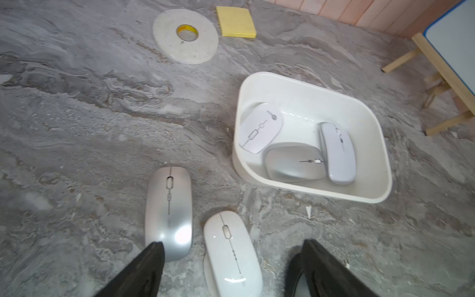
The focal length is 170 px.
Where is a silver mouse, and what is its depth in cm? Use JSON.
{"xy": [169, 212], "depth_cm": 20.0}
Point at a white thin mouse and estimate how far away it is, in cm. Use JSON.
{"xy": [340, 158], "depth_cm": 28.8}
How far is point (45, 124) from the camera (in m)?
0.22
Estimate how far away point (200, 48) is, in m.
0.32
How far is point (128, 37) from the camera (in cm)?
29.8
